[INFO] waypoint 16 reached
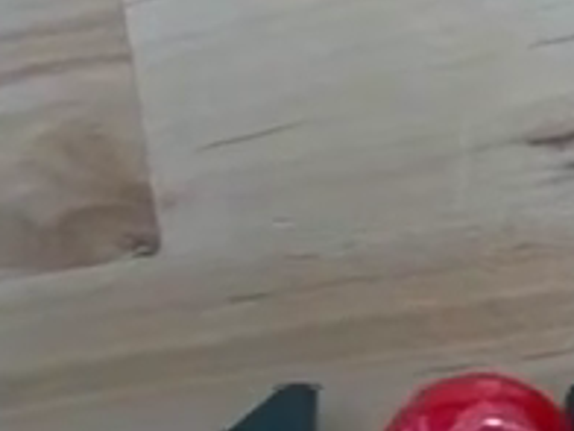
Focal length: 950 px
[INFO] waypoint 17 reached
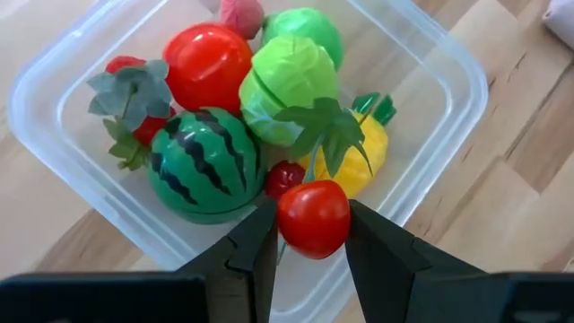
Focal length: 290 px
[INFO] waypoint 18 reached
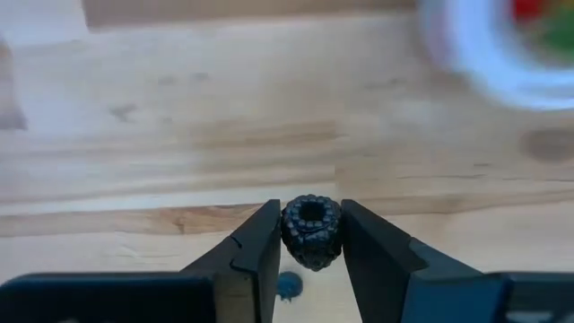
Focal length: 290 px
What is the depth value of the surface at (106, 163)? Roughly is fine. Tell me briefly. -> Roughly 15 centimeters.
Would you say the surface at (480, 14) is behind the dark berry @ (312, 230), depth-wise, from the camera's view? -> Yes.
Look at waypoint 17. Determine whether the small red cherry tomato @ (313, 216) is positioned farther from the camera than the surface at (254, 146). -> No.
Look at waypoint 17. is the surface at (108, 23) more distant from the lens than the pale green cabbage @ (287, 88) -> Yes.
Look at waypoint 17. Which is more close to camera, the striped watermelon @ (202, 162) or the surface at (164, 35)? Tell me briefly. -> The striped watermelon @ (202, 162).
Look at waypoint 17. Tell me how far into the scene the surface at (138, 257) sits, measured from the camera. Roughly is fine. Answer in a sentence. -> Its depth is about 18 centimeters.
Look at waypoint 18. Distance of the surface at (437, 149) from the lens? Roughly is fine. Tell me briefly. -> Around 14 centimeters.
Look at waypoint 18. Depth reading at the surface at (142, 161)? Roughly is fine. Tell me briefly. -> Approximately 15 centimeters.
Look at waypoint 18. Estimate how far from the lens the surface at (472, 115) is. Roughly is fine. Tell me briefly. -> Somewhere near 14 centimeters.
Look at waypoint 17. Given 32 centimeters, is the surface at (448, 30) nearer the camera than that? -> Yes.
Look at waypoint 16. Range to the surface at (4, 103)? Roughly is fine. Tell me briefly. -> Somewhere near 11 centimeters.
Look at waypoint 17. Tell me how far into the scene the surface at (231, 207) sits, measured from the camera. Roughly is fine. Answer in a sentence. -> The depth is 14 centimeters.
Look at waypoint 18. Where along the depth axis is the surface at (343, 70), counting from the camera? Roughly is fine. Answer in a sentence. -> The surface at (343, 70) sits about 14 centimeters away.
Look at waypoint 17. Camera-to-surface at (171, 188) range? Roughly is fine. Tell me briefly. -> Estimated at 13 centimeters.
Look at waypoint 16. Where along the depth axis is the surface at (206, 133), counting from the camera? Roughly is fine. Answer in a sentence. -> The surface at (206, 133) sits about 11 centimeters away.
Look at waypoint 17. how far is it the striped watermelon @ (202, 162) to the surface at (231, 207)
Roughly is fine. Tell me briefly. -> About 3 centimeters.
